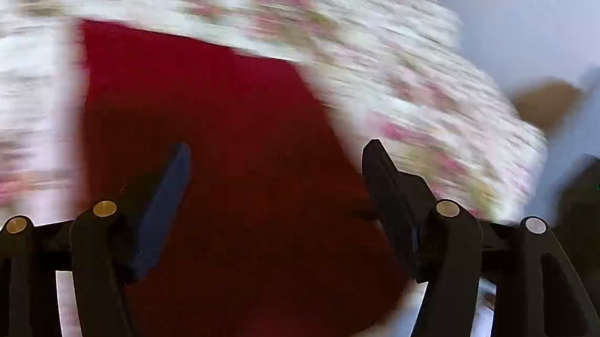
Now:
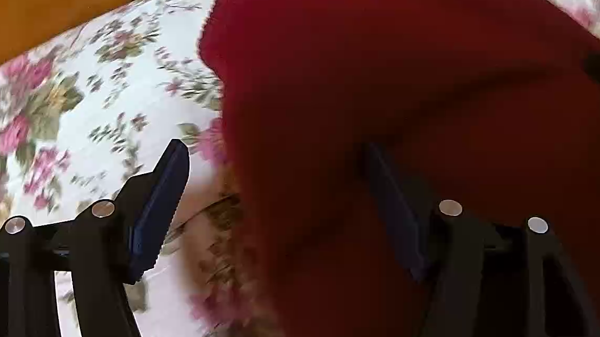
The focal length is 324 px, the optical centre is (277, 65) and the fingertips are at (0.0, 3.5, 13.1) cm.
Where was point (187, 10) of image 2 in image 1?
[98, 0]
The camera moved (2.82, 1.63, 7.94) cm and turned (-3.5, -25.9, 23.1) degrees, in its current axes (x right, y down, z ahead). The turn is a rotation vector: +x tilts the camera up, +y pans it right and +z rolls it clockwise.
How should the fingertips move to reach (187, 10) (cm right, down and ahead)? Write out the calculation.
In image 1: (98, 0)
Lens distortion: too large to triangulate
Estimated depth ≈ 34.5 cm
Right of the camera ≈ -10.0 cm
Down from the camera ≈ -6.1 cm
From the fingertips = (right, down, depth) - fingertips = (-10.0, -6.1, 34.5) - (0.0, 3.5, 13.1) = (-10.0, -9.6, 21.4) cm
Is that point where the fingertips would close? no
